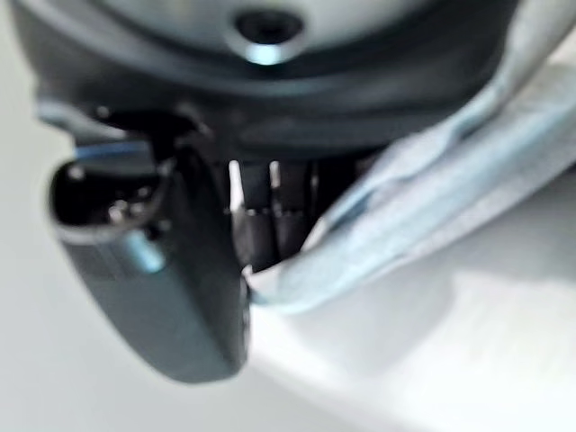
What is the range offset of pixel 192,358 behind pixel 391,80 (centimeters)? 3.1cm
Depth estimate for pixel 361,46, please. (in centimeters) 4.7cm
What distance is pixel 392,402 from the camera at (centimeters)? 8.0cm
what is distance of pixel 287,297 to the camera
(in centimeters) 9.0cm
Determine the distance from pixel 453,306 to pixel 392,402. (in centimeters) 3.3cm
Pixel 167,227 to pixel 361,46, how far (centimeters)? 5.2cm
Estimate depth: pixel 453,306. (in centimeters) 7.6cm
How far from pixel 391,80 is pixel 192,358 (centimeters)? 8.7cm
